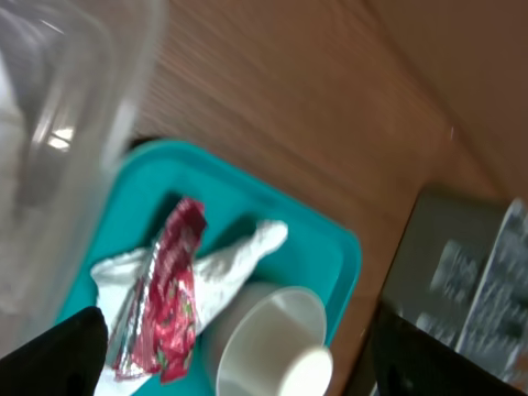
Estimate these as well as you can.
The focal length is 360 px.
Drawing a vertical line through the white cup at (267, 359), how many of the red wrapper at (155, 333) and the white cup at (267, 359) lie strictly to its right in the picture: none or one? none
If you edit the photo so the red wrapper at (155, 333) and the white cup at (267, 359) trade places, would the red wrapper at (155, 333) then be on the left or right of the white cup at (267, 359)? right
